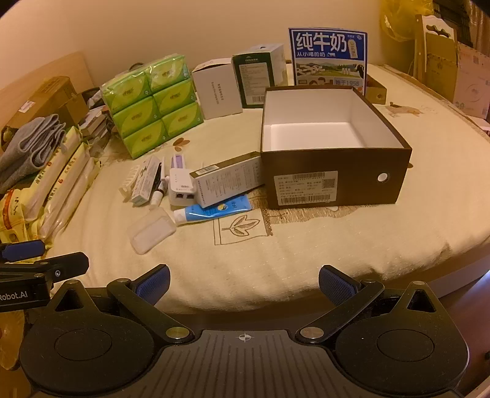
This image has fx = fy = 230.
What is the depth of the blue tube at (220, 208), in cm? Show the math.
Real size ~ 13.9 cm
Edge pixels: (174, 218), (249, 202)
Size in pixels = sqrt((249 - 174)**2 + (218 - 202)**2) = 77 px
Depth = focal length * real size / size in pixels = 230 * 13.9 / 77 = 41.5 cm
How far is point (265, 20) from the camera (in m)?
0.985
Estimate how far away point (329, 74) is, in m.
0.544
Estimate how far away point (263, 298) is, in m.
0.313
